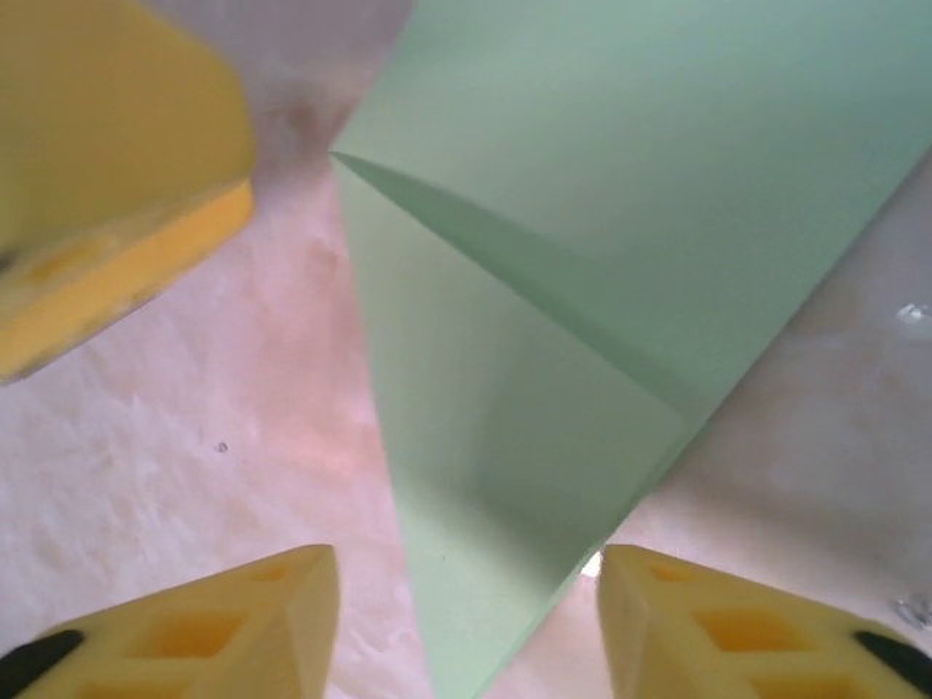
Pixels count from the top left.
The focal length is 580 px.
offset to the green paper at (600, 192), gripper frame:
Right 2.6 centimeters, up 5.2 centimeters, forward 4.9 centimeters
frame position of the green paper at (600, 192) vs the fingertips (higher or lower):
Higher
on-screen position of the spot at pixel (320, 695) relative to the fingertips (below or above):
Below
